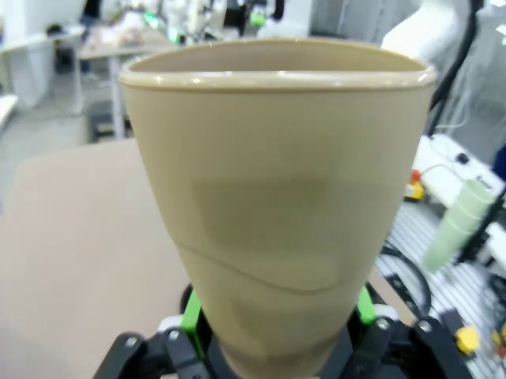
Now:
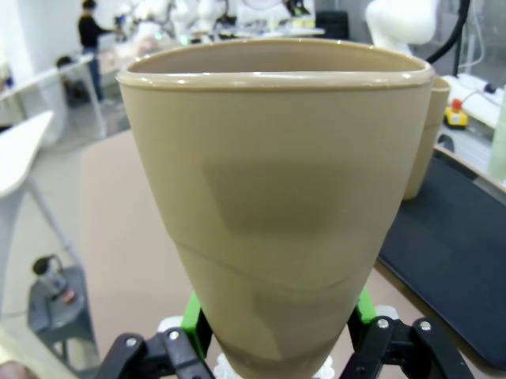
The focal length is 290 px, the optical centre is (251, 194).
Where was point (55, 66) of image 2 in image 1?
[45, 33]
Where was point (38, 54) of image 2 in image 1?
[35, 16]
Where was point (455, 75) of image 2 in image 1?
[430, 135]
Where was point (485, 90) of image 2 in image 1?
[457, 159]
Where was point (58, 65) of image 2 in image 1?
[48, 33]
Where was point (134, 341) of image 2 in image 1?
on the gripper
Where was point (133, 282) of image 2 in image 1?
[18, 326]
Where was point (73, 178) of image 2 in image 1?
[38, 151]
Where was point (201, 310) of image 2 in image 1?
on the gripper
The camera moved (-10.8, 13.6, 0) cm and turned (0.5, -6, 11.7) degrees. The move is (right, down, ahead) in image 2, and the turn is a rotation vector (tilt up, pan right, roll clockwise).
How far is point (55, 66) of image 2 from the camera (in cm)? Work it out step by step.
In image 1: (45, 33)
Lens distortion: too large to triangulate
Estimated depth ≈ 208.3 cm
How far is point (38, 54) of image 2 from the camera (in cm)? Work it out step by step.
In image 1: (35, 16)
Lens distortion: too large to triangulate
Estimated depth ≈ 252.7 cm
